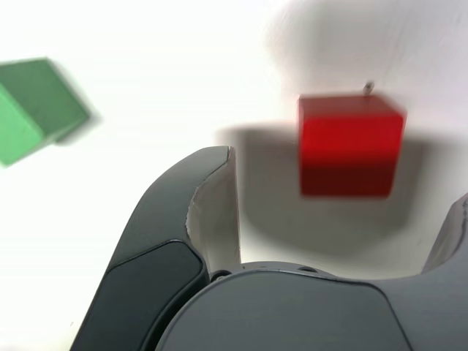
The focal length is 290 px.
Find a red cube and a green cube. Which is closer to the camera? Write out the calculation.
Red cube: at (349, 134), depth ≈ 11.8 cm
Green cube: at (41, 110), depth ≈ 15.0 cm
Depths: 11.8 < 15.0
Answer: red cube
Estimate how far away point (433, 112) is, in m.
0.145
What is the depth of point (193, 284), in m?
0.064
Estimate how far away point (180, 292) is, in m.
0.062
